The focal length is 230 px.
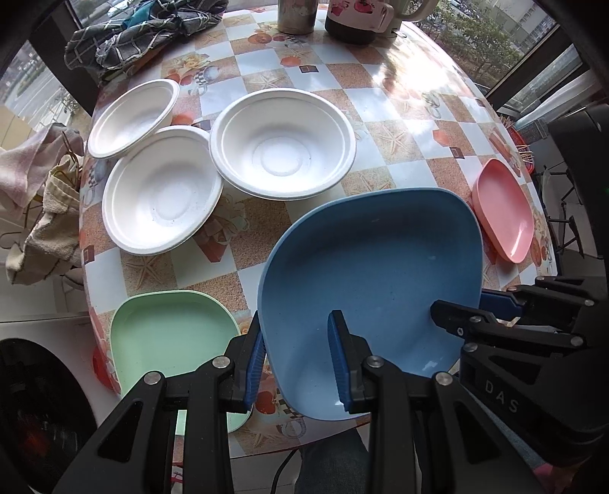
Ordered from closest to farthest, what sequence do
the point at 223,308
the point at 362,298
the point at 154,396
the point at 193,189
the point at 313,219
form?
the point at 154,396
the point at 313,219
the point at 362,298
the point at 223,308
the point at 193,189

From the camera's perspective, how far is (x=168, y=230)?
8.10 inches

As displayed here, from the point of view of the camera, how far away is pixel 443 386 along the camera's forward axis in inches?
2.38

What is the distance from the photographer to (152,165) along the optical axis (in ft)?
0.657

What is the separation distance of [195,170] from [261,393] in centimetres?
23.5

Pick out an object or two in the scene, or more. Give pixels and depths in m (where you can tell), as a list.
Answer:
- metal cup (295,15)
- green plate (167,334): 0.185 m
- large blue plate (373,274): 0.134 m

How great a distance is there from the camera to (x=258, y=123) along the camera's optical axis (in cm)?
21.6

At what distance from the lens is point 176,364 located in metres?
0.177

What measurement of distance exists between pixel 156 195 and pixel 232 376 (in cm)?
21.7

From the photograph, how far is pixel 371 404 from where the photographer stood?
68mm

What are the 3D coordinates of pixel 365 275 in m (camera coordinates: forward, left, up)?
(0.134, -0.039, -0.010)

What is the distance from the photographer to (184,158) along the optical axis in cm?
21.0

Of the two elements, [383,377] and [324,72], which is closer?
[383,377]

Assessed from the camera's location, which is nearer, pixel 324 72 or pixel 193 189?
pixel 193 189

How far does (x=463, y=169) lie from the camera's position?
25.1 centimetres

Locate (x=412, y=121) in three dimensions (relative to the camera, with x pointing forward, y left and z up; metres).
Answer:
(0.253, -0.156, 0.187)

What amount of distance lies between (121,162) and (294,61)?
272 millimetres

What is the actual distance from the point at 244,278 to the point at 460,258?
0.177 m
